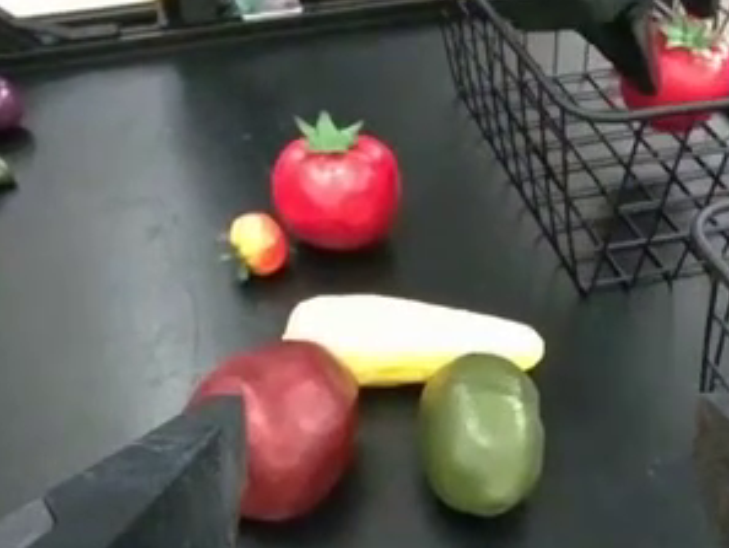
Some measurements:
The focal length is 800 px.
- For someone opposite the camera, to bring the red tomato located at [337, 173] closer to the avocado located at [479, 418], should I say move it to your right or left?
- left
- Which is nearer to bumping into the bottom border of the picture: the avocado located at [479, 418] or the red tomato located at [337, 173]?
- the avocado
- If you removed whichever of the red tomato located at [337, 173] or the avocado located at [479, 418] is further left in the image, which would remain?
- the avocado
